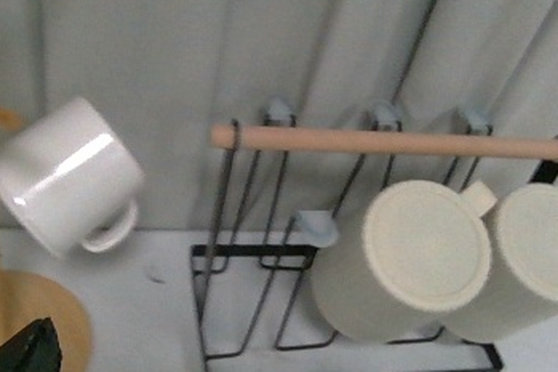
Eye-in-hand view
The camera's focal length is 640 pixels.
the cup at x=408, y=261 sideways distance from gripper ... Right by 7.3 centimetres
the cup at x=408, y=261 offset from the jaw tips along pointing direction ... 19.1 centimetres
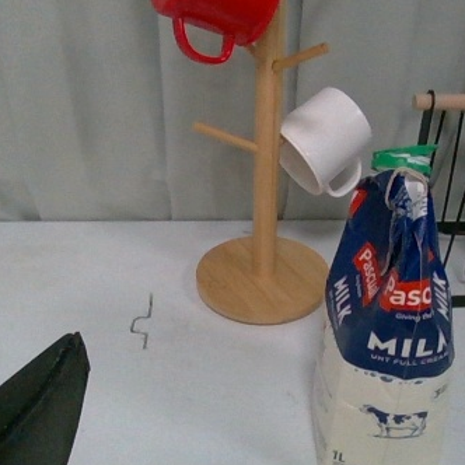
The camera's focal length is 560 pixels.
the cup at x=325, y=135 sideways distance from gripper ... Right by 4.8 centimetres
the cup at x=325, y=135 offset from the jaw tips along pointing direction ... 34.5 centimetres
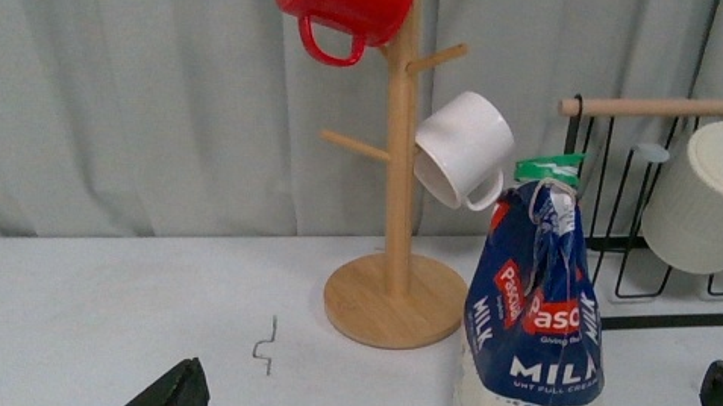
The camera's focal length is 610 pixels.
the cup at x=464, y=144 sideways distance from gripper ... Right by 4.8 centimetres
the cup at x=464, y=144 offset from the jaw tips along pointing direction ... 34.4 centimetres
